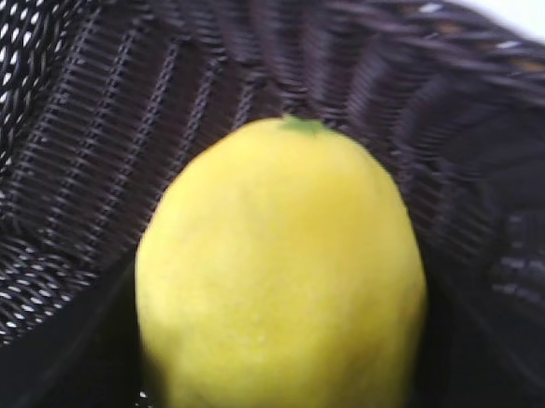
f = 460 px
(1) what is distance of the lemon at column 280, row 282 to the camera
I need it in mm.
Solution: 78 mm.
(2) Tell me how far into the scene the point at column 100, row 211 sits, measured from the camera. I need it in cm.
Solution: 25 cm.
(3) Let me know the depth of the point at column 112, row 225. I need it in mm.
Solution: 248 mm.
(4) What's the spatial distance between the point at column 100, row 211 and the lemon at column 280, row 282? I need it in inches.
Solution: 8 in.
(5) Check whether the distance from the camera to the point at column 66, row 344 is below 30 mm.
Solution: No.
